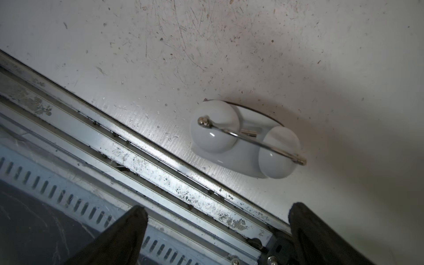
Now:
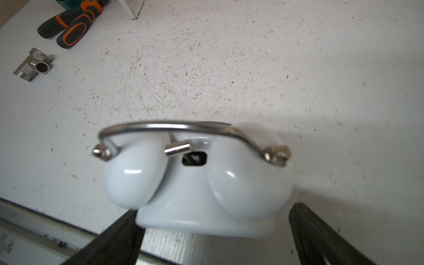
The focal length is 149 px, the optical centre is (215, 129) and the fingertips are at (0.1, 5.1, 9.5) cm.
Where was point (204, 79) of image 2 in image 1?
[247, 21]
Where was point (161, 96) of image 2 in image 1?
[197, 18]
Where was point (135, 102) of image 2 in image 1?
[166, 9]
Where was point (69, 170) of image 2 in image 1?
[94, 61]
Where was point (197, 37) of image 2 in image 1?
out of view
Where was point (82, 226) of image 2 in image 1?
[115, 117]
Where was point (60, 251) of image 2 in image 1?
[97, 129]
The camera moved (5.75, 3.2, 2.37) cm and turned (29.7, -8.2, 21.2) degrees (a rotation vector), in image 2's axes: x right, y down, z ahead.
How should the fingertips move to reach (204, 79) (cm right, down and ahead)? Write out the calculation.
Same point in image 1: (247, 21)
Lens distortion: small, but non-square pixels can throw off triangulation
Estimated depth ≈ 20.8 cm
Right of the camera ≈ -1.6 cm
Down from the camera ≈ -6.6 cm
From the fingertips = (right, down, depth) − fingertips = (-1.6, -6.6, 20.8) − (0.1, 5.1, 9.5) = (-1.7, -11.7, 11.3) cm
If I closed now, would that point be between the fingertips? no
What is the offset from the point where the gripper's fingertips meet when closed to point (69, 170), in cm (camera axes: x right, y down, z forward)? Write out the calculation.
Same point in image 1: (94, 61)
Lens distortion: small
With the camera's turn undone = (94, 61) rotated by (-29.7, 8.2, -21.2) degrees = (127, 182)
Parallax in x = 127 − 69 = 58 px
Pixels from centre = 127 − 215 = -88 px
Depth = (focal length × move right − pixels from centre × move ahead) / parallax = (149 × 5.75 − (-88) × 2.37) / 58 = (856.75 − (-208.56)) / 58 = 1065.31 / 58 = 18.4 cm
Right of the camera ≈ -18.1 cm
Down from the camera ≈ 4.7 cm
From the fingertips = (right, down, depth) − fingertips = (-18.1, 4.7, 18.4) − (0.1, 5.1, 9.5) = (-18.2, -0.4, 8.9) cm
If I closed now, would that point be between the fingertips? no
